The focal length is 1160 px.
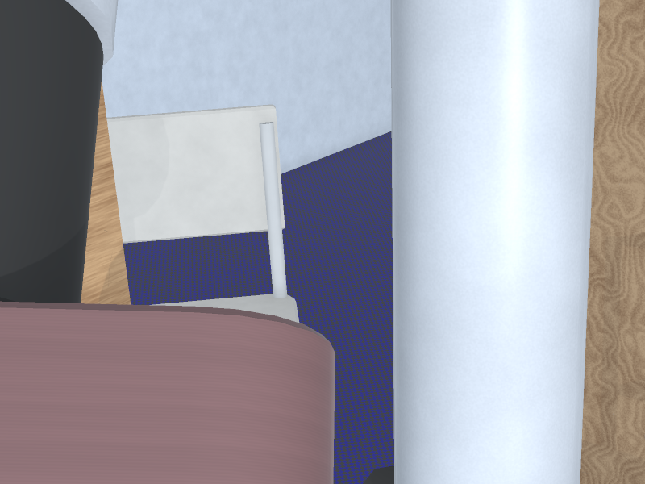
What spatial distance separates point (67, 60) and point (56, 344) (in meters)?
0.059

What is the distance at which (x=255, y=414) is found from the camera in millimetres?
171

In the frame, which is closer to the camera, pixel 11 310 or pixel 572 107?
pixel 11 310

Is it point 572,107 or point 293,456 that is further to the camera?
point 572,107

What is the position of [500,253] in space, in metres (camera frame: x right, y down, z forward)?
(0.051, 0.003, 0.331)

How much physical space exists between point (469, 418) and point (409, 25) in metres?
0.117

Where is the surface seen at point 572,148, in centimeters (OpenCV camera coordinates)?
(7.1, -2.7, 33.1)

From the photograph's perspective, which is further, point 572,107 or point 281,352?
point 572,107

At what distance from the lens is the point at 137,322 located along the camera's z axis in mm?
173

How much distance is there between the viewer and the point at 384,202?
430.7 centimetres

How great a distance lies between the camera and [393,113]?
348mm

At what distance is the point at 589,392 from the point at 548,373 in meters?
1.366

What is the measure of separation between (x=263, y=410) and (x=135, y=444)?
19 mm

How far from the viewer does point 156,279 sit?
3712mm

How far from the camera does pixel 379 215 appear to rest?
4.164 metres

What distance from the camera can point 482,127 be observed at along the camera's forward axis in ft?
1.056

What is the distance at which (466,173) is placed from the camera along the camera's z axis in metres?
0.326

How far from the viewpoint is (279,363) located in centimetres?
17.6

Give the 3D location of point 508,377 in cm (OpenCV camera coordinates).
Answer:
(5.5, 4.0, 34.1)

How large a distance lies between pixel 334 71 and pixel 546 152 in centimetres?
460.2

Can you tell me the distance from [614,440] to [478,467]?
1378 millimetres
